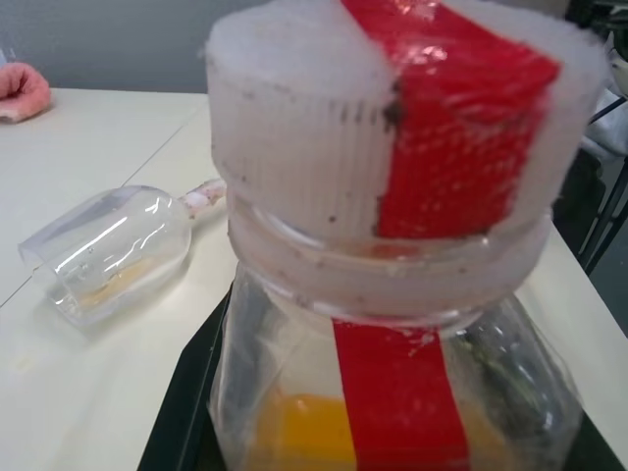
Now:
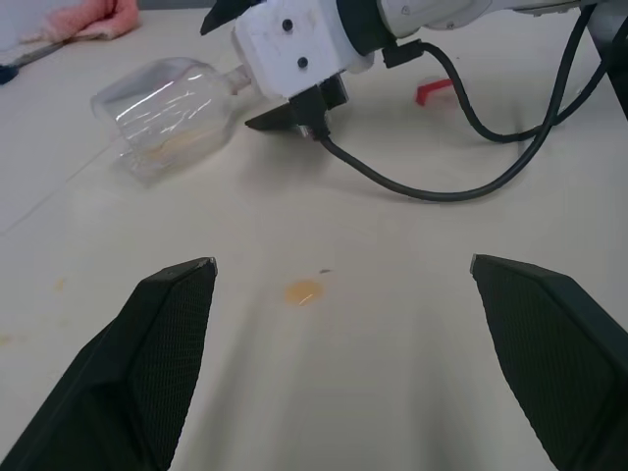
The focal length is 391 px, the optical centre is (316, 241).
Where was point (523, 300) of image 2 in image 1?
on the gripper
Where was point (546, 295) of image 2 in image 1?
on the gripper
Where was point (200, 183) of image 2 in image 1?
[157, 329]
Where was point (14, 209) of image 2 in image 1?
out of view
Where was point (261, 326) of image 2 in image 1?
out of view
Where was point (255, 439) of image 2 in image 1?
out of view
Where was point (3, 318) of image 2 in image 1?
out of view
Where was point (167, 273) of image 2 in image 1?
on the gripper
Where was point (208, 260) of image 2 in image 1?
on the gripper
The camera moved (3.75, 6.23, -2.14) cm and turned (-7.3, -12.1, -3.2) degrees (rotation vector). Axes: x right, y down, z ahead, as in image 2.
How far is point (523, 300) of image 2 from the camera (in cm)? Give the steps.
Match in image 1: it moves with the camera, so can't triangulate
Estimated depth ≈ 8.0 cm
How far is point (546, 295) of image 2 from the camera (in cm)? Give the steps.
Match in image 1: it moves with the camera, so can't triangulate
Estimated depth ≈ 7.3 cm
